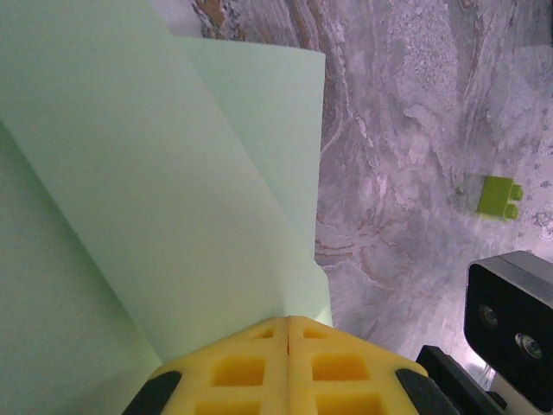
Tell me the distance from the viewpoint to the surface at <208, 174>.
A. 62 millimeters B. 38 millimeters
A.
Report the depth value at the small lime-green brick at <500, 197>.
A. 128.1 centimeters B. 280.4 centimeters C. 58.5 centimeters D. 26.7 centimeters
D.
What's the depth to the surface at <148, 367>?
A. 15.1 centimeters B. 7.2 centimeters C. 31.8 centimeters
B.
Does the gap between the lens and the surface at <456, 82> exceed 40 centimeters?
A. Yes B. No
B.
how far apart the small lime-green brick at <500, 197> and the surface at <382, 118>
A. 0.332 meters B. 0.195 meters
B.
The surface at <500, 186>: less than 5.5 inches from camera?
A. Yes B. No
B.
